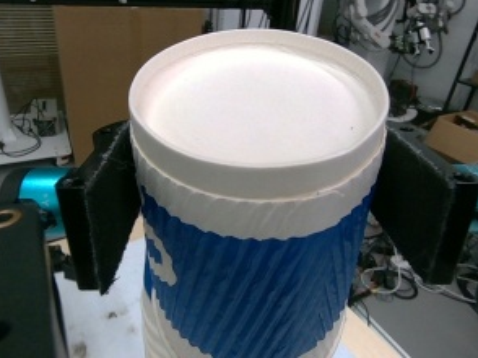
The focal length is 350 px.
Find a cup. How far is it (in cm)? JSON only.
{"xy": [257, 212], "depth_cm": 7.1}
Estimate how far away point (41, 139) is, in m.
2.133
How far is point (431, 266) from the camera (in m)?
0.078
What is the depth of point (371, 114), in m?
0.081
